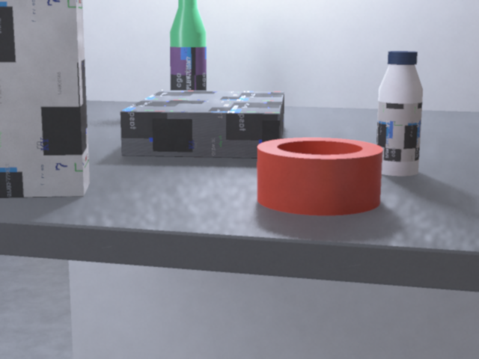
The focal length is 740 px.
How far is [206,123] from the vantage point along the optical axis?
0.856 metres

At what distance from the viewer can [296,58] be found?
1.362 meters

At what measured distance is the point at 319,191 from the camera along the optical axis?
60.7 cm

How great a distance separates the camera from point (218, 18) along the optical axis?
4.521 feet

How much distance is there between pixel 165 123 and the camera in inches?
33.88

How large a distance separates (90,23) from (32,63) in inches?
32.44

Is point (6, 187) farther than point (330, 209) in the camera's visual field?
Yes

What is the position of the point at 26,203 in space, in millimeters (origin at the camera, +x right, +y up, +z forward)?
(-186, -21, 645)

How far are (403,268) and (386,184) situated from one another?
20.9cm

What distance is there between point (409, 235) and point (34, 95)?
1.125 ft

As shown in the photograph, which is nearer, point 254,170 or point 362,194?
point 362,194

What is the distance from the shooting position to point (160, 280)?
1.515 metres

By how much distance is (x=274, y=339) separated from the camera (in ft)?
4.883

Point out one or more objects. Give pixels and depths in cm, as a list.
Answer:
- box [202,123]: 85.7 cm

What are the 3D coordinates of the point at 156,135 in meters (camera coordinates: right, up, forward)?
(-0.097, 0.051, 0.864)

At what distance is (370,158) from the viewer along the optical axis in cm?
61.6

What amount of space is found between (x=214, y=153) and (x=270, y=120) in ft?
0.252

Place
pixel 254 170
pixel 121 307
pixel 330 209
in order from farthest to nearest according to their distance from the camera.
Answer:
1. pixel 121 307
2. pixel 254 170
3. pixel 330 209
